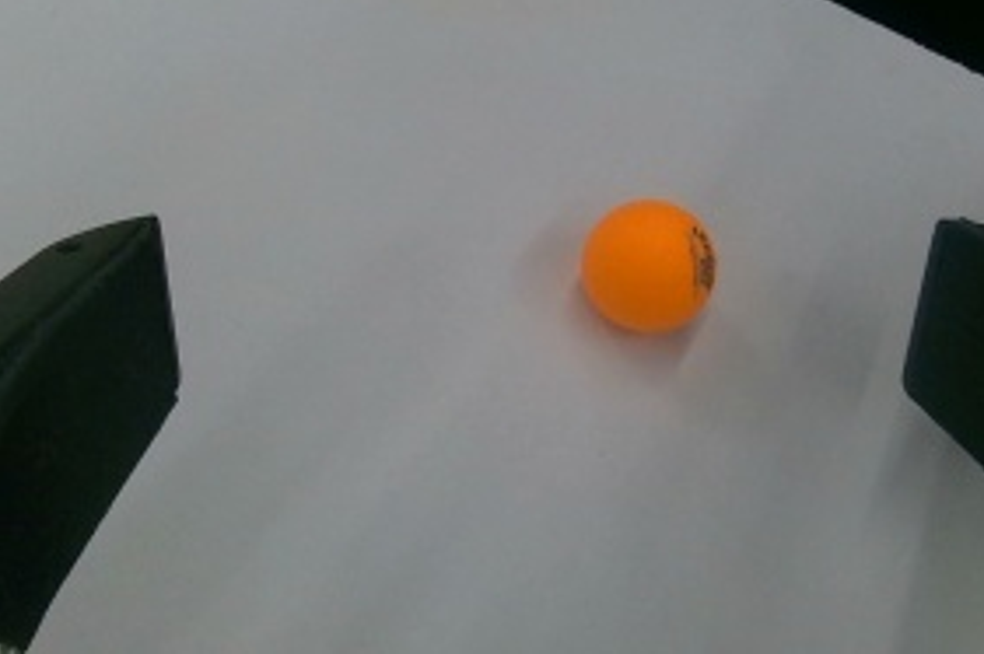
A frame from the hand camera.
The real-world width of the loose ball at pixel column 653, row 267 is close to 38 millimeters.
